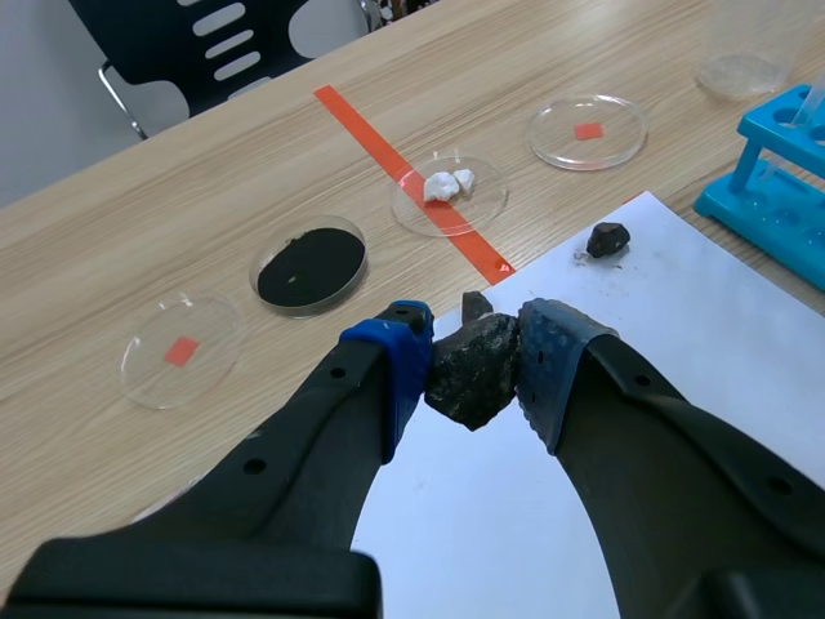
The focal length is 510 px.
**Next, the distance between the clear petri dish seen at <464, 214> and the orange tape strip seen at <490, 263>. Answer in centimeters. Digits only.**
5.4

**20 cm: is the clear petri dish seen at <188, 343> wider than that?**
No

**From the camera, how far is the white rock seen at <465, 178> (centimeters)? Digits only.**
39.3

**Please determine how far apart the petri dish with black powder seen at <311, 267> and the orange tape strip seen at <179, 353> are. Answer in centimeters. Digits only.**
11.2

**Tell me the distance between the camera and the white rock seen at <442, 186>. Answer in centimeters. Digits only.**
39.1

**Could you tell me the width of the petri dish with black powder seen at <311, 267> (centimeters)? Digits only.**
8.8

